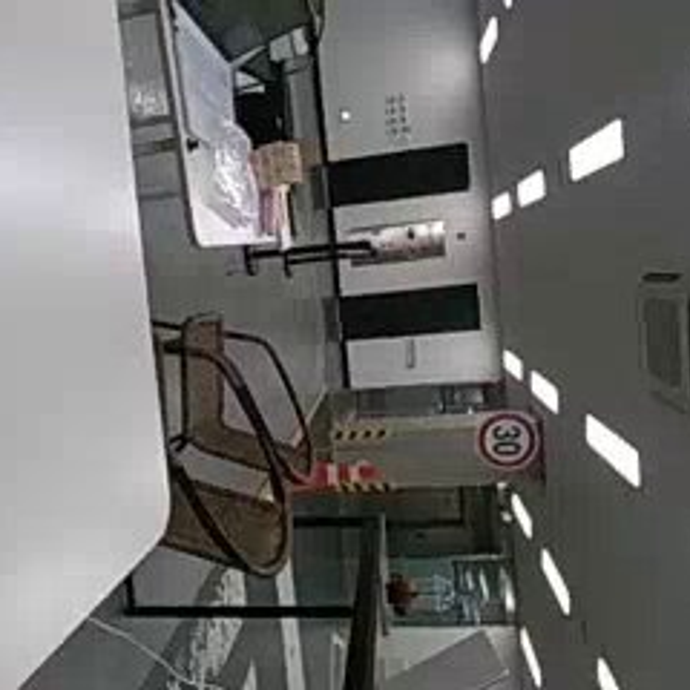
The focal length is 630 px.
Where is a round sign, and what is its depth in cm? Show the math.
Position in the image: (510, 438)
Edges: (478, 441), (541, 441)
Size in the image = 541 - 478 = 63 px
Real size: about 46.7 cm
Depth = focal length * real size / size in the image = 630 * 46.7 / 63 = 467.0 cm
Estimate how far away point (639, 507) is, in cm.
455.4
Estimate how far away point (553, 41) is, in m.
5.874
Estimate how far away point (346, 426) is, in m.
8.301
